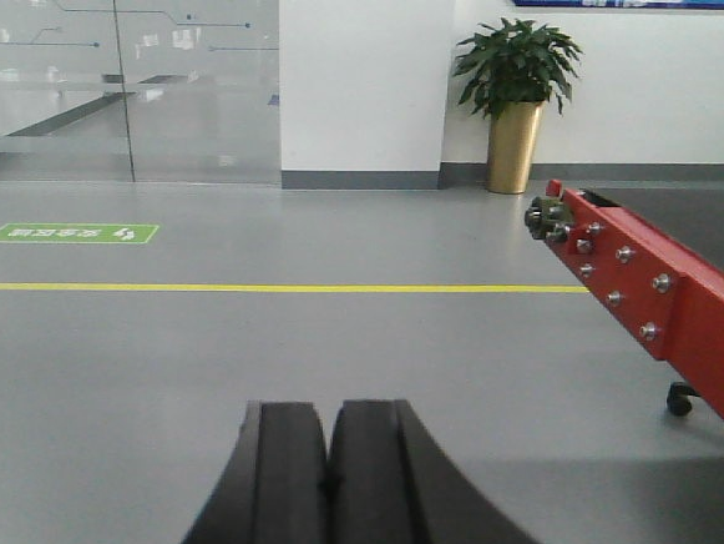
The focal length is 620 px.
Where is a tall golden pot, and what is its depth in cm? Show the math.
Position in the image: (514, 131)
Edges: (505, 192), (518, 102)
Span in the image = √((518 - 505)² + (192 - 102)²) = 91 px
True span ≈ 50.4 cm
Distance from the camera = focal length × true span / span in the image = 620 × 50.4 / 91 = 343.4 cm
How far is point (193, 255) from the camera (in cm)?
266.9
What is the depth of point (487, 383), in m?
1.782
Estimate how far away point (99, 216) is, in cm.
314.7
